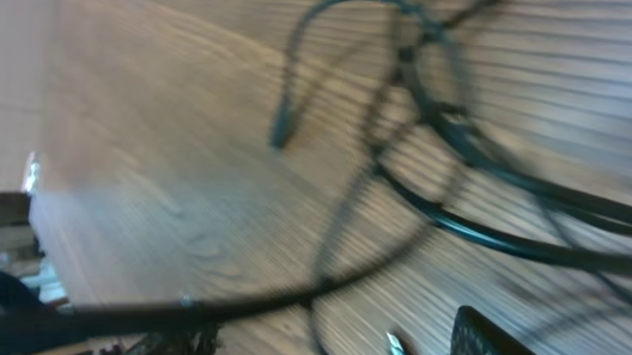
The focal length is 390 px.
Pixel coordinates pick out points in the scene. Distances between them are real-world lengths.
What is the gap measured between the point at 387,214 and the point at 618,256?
0.105 metres

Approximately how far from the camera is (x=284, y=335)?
0.266m

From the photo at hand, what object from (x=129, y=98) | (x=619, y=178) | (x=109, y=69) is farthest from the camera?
(x=109, y=69)

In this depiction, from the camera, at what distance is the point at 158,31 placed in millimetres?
396

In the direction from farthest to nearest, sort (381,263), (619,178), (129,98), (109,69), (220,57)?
(109,69), (129,98), (220,57), (381,263), (619,178)

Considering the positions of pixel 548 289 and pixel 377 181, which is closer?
pixel 548 289

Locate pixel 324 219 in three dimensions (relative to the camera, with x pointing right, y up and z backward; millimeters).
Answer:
(6, -26, -242)

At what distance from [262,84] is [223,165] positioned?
0.075m

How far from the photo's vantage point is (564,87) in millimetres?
154

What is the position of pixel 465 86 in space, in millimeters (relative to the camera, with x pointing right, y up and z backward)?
(72, 44, -183)

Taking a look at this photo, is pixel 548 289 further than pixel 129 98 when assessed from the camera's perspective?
No

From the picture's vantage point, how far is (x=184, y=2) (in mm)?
362

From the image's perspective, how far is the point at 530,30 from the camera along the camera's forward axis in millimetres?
164

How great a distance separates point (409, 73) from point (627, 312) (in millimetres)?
142

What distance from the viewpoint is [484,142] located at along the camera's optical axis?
177 mm

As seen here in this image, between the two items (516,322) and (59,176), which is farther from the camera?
(59,176)

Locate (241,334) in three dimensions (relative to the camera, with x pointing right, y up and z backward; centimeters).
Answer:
(-5.7, -12.0, -29.8)

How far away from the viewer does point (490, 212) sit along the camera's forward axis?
17.4cm

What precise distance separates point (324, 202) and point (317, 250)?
0.031 metres

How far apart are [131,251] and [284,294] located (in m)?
0.243

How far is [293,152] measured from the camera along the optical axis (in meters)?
0.262

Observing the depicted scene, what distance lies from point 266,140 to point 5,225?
12.618ft

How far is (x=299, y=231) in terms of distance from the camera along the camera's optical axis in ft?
0.845
